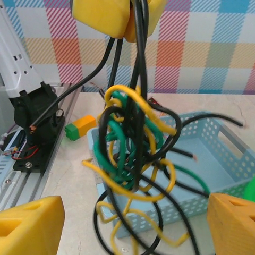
depth from camera for the point at (6, 84)
Report lengths in m. Digits only.
Answer: 0.411
Quick one: depth of the point at (65, 79), in m? Digits only.
Answer: 0.774
I'm trying to figure out how much farther back the point at (202, 40) is than the point at (236, 243). Any idea, in m? Digits only.
Answer: 0.610
Under 0.3m from the camera, the point at (161, 177)? Return a boolean.
Answer: False
What is the distance between the camera and the point at (175, 155), in m? Digits only.
Answer: 0.492
So how far away from us is the point at (76, 162) in this picture, in m? Digits only.
Answer: 0.478
what's the real distance the point at (202, 40) to the point at (76, 162)
Report lengths in m. Digits only.
Answer: 0.553
distance the point at (236, 243) and the point at (65, 79)
Report lengths in m. Digits only.
Answer: 0.784
